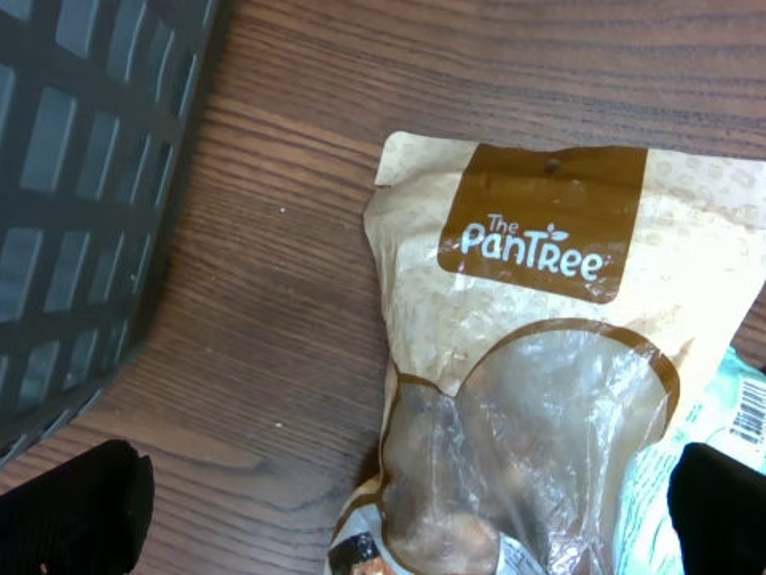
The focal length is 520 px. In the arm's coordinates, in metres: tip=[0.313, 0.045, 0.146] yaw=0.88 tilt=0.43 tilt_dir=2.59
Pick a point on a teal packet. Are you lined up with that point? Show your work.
Teal packet: at (744, 414)
Spot straight below the gripper: (409, 365)
Gap right in the picture ≈ 0.140 m
Gap up in the picture ≈ -0.022 m
Picture right, in the arm's axes = (cos(yaw), sin(yaw)) = (cos(0.88), sin(0.88)) = (0.637, 0.771)
Picture up, in the arm's axes = (-sin(yaw), cos(yaw)) = (-0.771, 0.637)
Move = gap right · picture right + gap up · picture up = 0.140 · (0.637, 0.771) + (-0.022) · (-0.771, 0.637) = (0.106, 0.094) m
Goal = tip + move = (0.313, 0.045) + (0.106, 0.094) = (0.419, 0.139) m
Distance to move = √(0.106² + 0.094²) = 0.142 m
Lined up (within 0.02 m)? 0.142 ≥ 0.02, so no
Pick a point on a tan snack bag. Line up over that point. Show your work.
Tan snack bag: at (573, 261)
Spot straight below the gripper: (409, 365)
Gap right in the picture ≈ 0.061 m
Gap up in the picture ≈ 0.042 m
Picture right, in the arm's axes = (cos(yaw), sin(yaw)) = (cos(0.88), sin(0.88)) = (0.637, 0.771)
Picture up, in the arm's axes = (-sin(yaw), cos(yaw)) = (-0.771, 0.637)
Move = gap right · picture right + gap up · picture up = 0.061 · (0.637, 0.771) + 0.042 · (-0.771, 0.637) = (0.006, 0.074) m
Goal = tip + move = (0.313, 0.045) + (0.006, 0.074) = (0.319, 0.119) m
Distance to move = √(0.006² + 0.074²) = 0.074 m
Lined up already (within 0.02 m)? 0.074 ≥ 0.02, so no
